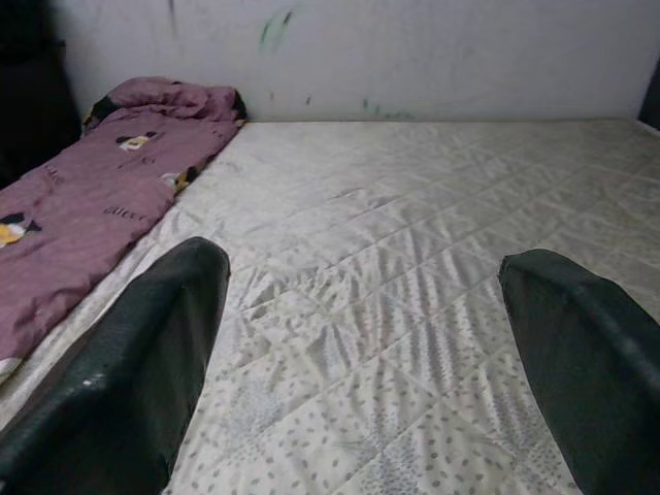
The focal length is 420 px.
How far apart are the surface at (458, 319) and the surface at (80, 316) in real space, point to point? 56.1 centimetres.
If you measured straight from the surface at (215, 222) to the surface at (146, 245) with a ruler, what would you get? 13.6 centimetres.
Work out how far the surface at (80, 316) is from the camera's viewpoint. 63.5 centimetres.
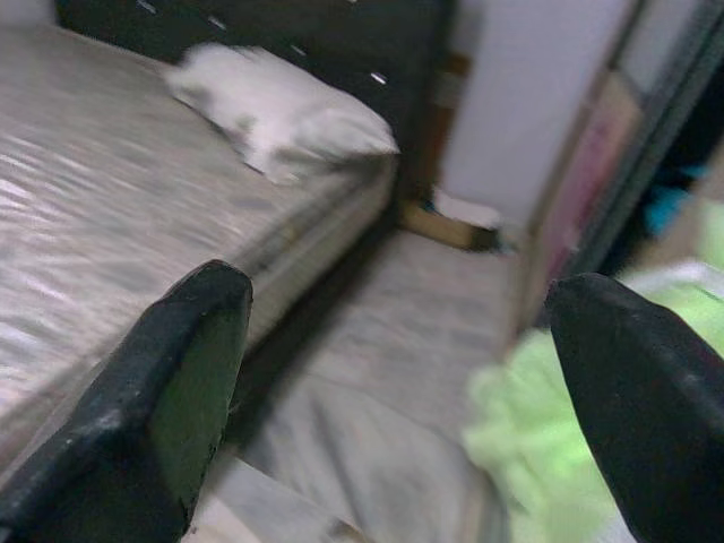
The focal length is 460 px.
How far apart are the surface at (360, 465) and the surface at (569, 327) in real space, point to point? 91.9 centimetres.
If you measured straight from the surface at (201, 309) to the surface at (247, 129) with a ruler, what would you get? 101.6 centimetres.
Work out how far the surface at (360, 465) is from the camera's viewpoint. 92.8 centimetres.
